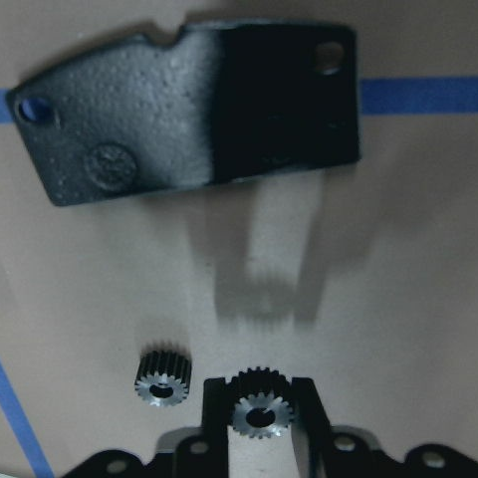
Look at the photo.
Looking at this picture, how long is the flat black plate? No need to be exact.
9 cm.

Q: distance between the flat black plate at column 201, row 111 and the small dark bearing gear at column 260, row 414? No need to be exact.
10 cm.

Distance of the small dark bearing gear from the lens? No need to be exact.
15 cm.

I'm wondering whether the flat black plate is less wide than 9 cm.
Yes.

